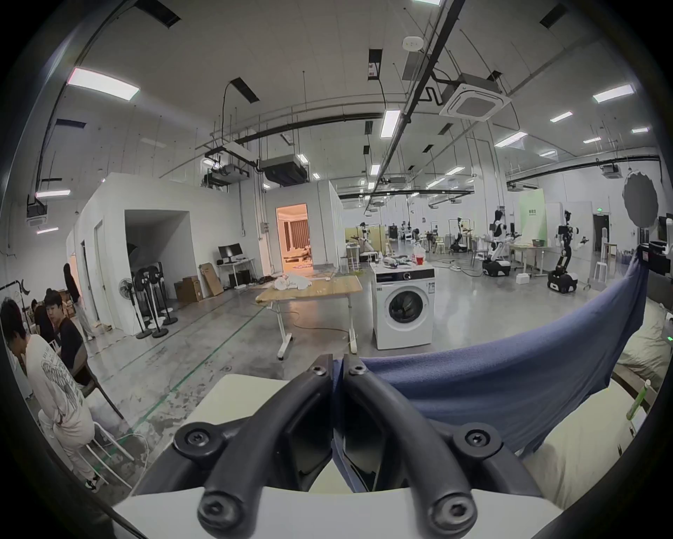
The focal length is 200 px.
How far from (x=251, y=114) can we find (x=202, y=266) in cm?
461.1

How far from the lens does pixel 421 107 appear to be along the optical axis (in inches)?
180.03

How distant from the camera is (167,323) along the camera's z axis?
9.186ft

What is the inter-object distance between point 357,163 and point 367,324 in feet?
26.42

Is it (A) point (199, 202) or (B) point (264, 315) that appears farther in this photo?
(A) point (199, 202)

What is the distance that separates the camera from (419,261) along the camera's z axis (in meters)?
1.87

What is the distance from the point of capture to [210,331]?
259.5 centimetres

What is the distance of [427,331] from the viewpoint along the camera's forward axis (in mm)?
1839

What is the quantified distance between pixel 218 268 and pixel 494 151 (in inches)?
387.14

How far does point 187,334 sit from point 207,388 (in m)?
1.60

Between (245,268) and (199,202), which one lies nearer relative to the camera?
(199,202)

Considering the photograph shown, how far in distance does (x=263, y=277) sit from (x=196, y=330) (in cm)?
344.9

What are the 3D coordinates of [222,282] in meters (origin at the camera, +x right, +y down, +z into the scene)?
(-3.333, 0.356, 5.182)

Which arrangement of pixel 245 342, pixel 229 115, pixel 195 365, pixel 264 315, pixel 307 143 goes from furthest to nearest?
1. pixel 307 143
2. pixel 229 115
3. pixel 264 315
4. pixel 245 342
5. pixel 195 365

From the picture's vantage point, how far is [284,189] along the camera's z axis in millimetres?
6407

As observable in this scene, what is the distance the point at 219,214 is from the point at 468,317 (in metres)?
6.52

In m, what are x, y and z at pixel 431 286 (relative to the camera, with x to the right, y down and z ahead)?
(0.899, 0.156, 1.753)

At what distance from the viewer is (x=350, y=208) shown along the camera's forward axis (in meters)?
7.88

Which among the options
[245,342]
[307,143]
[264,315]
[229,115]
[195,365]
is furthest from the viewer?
[307,143]

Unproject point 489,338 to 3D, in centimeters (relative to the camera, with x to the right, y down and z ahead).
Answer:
(170.4, 76.3, 170.7)

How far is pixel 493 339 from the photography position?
1670 mm

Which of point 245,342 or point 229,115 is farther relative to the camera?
point 229,115

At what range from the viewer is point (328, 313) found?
311.8cm
